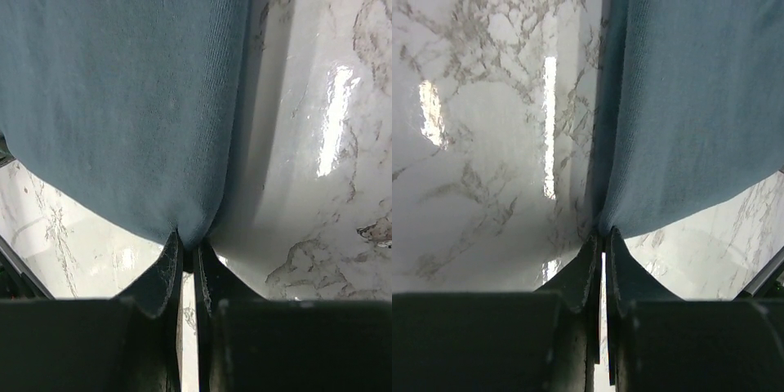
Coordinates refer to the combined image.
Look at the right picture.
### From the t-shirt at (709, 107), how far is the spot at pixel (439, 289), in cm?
About 15.9 centimeters

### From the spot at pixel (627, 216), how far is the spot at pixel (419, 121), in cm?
About 9.9 centimeters

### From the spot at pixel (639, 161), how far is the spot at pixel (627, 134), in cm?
About 1.7 centimeters

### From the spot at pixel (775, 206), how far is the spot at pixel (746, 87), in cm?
About 23.8 centimeters

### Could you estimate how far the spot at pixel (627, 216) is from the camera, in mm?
About 155 millimeters

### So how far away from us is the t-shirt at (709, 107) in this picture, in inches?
About 7.0 inches

